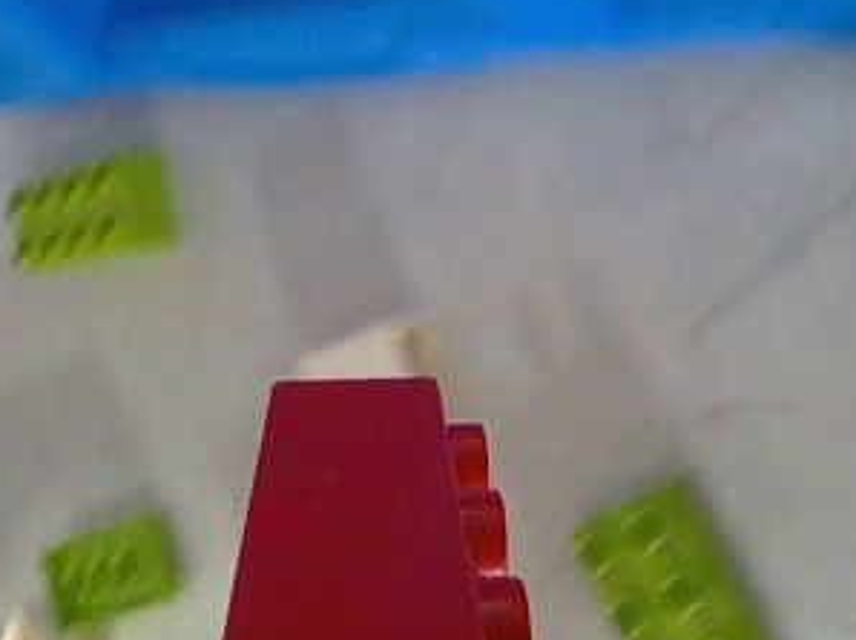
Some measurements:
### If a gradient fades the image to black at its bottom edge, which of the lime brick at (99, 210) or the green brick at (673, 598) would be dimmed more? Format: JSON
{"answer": "the green brick"}

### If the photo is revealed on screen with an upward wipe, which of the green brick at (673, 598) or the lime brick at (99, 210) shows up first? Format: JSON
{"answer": "the green brick"}

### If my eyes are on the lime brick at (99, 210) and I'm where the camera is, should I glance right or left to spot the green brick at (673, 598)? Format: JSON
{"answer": "right"}

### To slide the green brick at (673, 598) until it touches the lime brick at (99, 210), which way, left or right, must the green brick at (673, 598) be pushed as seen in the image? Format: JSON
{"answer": "left"}

